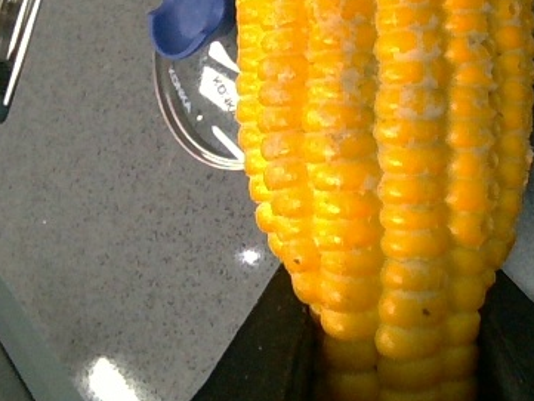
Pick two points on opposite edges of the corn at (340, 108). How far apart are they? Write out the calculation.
Real span ≈ 4.1 cm
Endpoints: (238, 108), (531, 108)
Apparent span = 531 − 238 = 293 px
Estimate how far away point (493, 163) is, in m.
0.077
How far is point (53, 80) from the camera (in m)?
0.505
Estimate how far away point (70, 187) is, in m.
0.469
